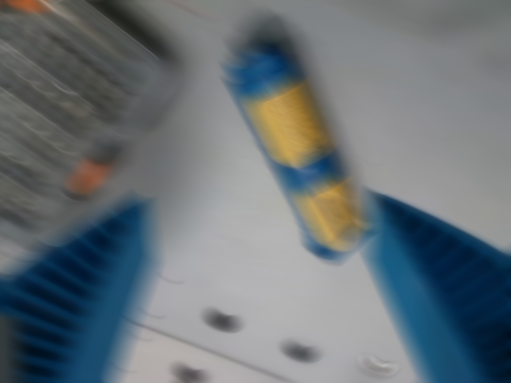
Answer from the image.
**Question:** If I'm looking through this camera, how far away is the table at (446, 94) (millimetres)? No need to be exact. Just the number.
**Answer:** 362

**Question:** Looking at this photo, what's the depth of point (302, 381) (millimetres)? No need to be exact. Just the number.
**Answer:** 463

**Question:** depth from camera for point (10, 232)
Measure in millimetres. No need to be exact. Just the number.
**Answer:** 389

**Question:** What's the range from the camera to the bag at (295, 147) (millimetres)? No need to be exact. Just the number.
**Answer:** 346

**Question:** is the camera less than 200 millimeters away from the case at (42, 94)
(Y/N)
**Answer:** N.

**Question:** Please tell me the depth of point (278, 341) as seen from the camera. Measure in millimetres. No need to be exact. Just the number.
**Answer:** 446

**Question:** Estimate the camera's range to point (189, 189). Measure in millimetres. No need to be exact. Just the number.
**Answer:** 392

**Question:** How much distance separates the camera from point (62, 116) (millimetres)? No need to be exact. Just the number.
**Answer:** 354

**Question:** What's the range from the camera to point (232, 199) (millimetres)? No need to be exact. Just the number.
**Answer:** 394

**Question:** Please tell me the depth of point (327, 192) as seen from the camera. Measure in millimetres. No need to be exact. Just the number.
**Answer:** 360

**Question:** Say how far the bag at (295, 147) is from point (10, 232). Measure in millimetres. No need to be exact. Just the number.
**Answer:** 204

